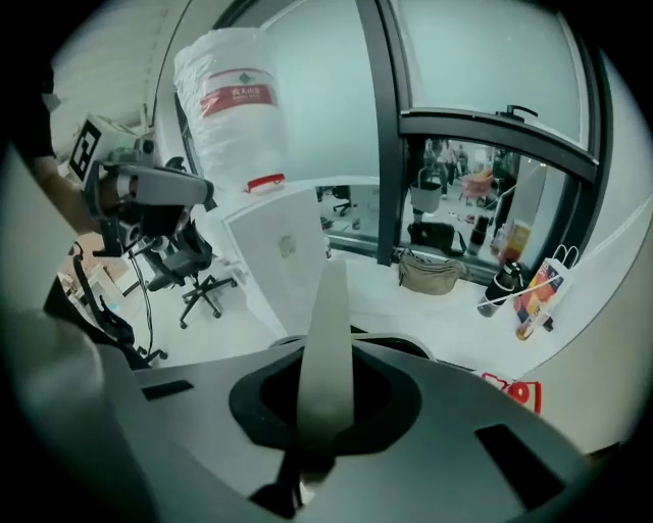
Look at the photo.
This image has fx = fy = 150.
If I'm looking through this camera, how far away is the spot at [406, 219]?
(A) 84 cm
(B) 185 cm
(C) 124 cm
A
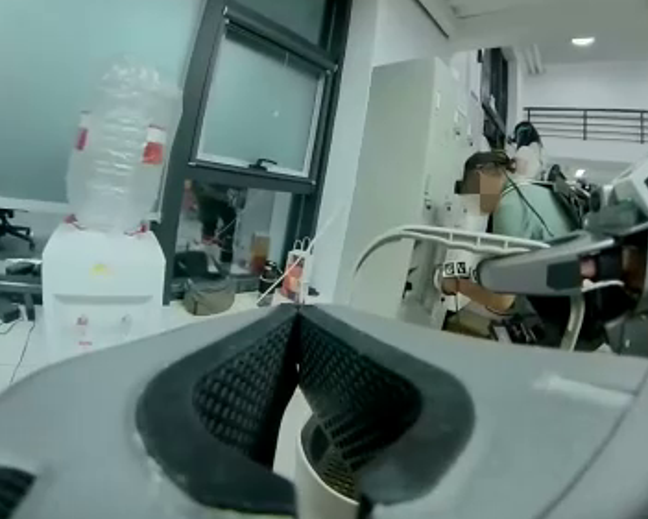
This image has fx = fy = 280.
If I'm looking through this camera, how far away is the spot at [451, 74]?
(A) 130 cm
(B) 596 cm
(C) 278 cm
A
